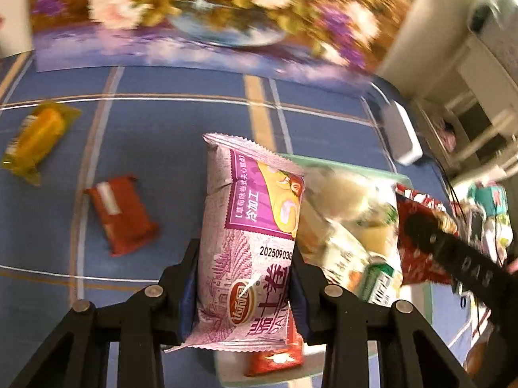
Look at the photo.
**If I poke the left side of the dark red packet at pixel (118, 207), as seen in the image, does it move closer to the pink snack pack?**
Yes.

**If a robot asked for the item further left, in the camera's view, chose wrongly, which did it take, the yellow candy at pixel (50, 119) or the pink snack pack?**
The pink snack pack.

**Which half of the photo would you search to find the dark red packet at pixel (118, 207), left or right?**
Left.

